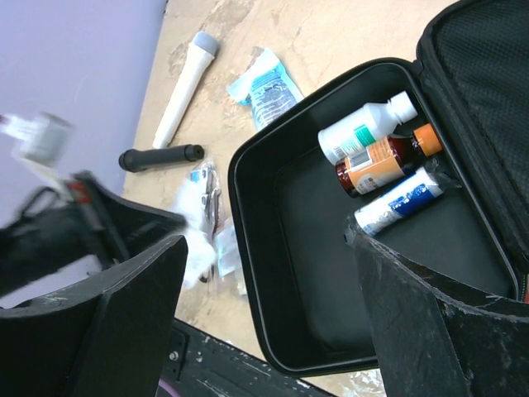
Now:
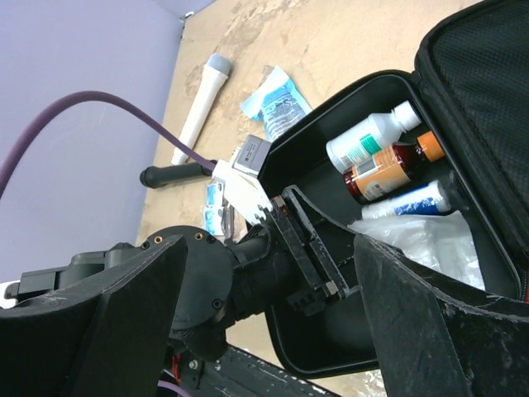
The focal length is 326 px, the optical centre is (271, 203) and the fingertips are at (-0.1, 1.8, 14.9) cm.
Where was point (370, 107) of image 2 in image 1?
[366, 97]
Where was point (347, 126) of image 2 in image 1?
[341, 116]
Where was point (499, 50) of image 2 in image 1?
[506, 42]
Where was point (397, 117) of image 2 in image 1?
[393, 107]
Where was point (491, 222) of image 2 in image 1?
[490, 221]
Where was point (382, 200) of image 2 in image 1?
[374, 194]
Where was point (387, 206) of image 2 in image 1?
[379, 200]
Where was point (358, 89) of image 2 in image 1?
[354, 77]
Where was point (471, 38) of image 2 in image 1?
[477, 28]
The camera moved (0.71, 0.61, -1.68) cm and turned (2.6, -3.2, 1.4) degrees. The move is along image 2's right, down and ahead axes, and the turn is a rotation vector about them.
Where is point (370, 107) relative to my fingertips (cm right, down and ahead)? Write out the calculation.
Same point in image 1: (366, 97)
Lens distortion: small
Without the rotation = (366, 97) rotated by (-2.6, 3.2, -1.4) degrees = (382, 109)
Parallax in x = 382 - 370 = 12 px
Pixels from centre = 382 - 271 = 111 px
Depth = (focal length · move right - pixels from centre · move ahead) / parallax = (326 · 0.71 - 111 · (-1.68)) / 12 = (231.46 - (-186.48)) / 12 = 417.94 / 12 = 34.8 cm
Right of the camera = (x - centre x) · depth / focal length = (370 - 271) · 34.8 / 326 = 10.6 cm
Down from the camera = (y - centre y) · depth / focal length = (107 - 203) · 34.8 / 326 = -10.2 cm
Offset = (right, down, depth) - fingertips = (10.6, -10.2, 34.8) - (-0.1, 1.8, 14.9) = (10.7, -12.0, 19.9) cm
Between the fingers? no
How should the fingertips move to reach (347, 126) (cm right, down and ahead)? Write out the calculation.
Same point in image 1: (341, 116)
Lens distortion: small
Without the rotation = (341, 116) rotated by (-2.6, 3.2, -1.4) degrees = (357, 129)
Parallax in x = 357 - 347 = 10 px
Pixels from centre = 357 - 271 = 86 px
Depth = (focal length · move right - pixels from centre · move ahead) / parallax = (326 · 0.71 - 86 · (-1.68)) / 10 = (231.46 - (-144.48)) / 10 = 375.94 / 10 = 37.6 cm
Right of the camera = (x - centre x) · depth / focal length = (347 - 271) · 37.6 / 326 = 8.8 cm
Down from the camera = (y - centre y) · depth / focal length = (126 - 203) · 37.6 / 326 = -8.9 cm
Offset = (right, down, depth) - fingertips = (8.8, -8.9, 37.6) - (-0.1, 1.8, 14.9) = (8.9, -10.7, 22.7) cm
Between the fingers? no
